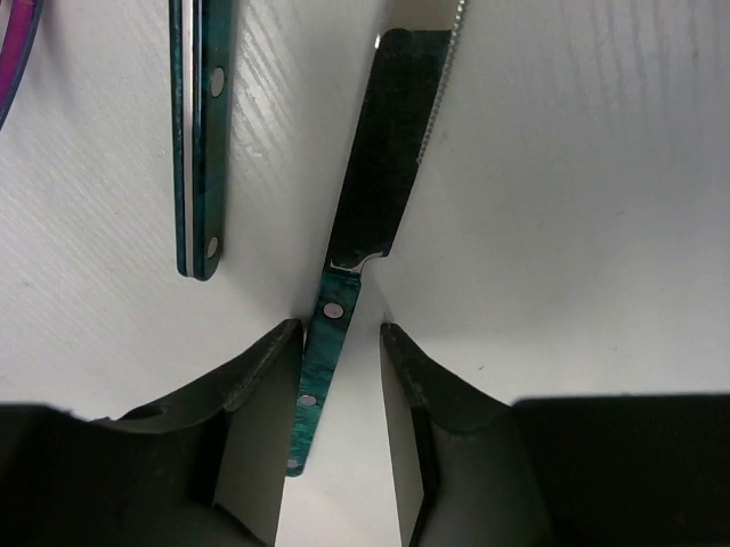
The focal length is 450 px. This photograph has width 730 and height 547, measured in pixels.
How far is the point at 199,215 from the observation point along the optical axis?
0.381ft

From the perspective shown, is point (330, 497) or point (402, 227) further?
point (330, 497)

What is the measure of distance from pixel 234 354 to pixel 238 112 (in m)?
0.088

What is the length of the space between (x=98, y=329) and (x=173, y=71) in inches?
4.08

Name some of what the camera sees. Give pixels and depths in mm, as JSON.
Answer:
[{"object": "teal-handled fork", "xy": [203, 137], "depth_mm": 103}, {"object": "teal-handled knife", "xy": [367, 194], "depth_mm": 116}]

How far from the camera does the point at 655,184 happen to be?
11.0 centimetres

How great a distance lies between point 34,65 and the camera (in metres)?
0.102

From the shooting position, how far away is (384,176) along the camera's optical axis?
113 millimetres

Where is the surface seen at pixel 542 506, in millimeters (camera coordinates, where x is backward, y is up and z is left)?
(-32, -16, -13)

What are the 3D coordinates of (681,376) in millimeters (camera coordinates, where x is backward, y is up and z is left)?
(-152, -33, -111)

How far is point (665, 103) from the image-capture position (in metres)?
0.098

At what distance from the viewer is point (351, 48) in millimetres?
96

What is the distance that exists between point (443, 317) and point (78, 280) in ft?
0.390

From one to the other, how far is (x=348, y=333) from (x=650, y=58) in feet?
0.353

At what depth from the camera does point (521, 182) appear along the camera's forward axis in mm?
112

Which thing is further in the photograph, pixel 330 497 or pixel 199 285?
pixel 330 497

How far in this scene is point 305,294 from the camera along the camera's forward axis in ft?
0.461

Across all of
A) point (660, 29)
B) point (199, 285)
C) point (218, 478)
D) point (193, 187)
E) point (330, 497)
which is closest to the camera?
point (218, 478)
